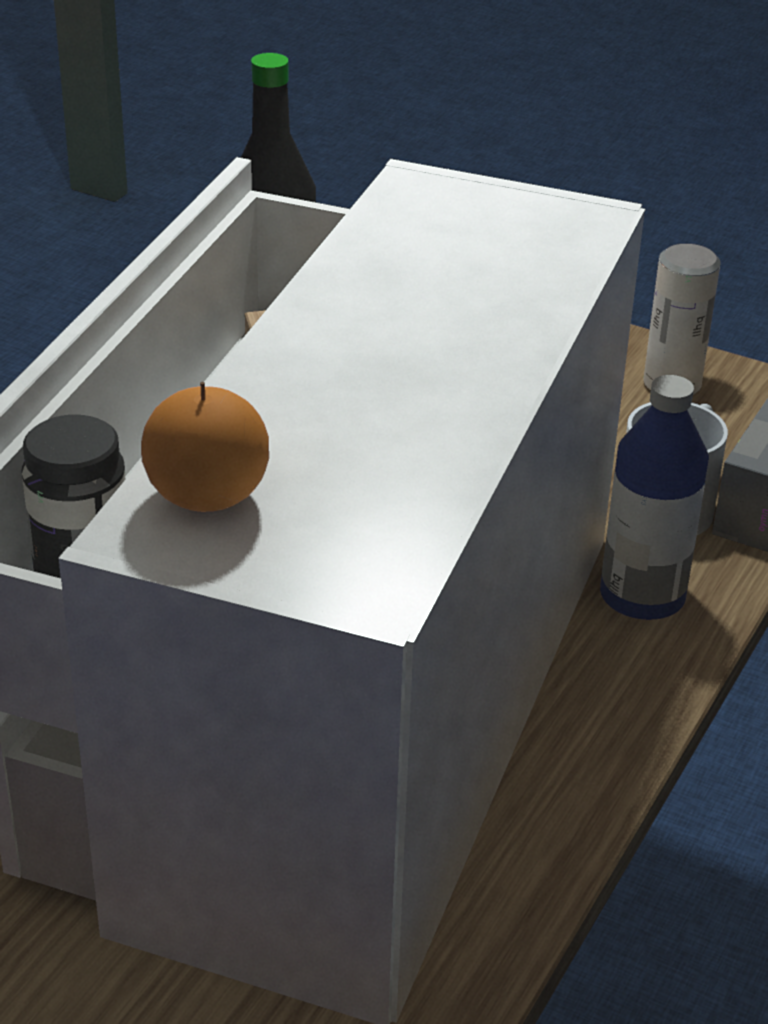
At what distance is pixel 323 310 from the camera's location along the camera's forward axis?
3.706ft

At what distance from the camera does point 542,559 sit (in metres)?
1.18

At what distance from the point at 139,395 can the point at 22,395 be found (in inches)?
6.05

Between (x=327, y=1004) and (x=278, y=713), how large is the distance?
22.9cm

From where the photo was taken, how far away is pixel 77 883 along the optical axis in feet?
3.62

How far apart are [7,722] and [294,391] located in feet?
0.85

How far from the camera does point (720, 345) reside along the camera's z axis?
3.10 m

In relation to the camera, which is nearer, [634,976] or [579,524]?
[579,524]

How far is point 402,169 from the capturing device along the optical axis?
129.5 centimetres

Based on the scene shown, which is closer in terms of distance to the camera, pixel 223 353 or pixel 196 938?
pixel 196 938

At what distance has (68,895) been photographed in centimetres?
112.4

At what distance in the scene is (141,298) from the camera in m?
1.20

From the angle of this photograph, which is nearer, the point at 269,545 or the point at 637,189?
the point at 269,545

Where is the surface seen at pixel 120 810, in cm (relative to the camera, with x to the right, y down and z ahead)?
(-15.2, 17.2, 102.0)

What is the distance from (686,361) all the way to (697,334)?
0.03m

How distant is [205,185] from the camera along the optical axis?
3549 mm

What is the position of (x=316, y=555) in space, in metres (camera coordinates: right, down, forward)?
(-0.035, 0.023, 0.927)
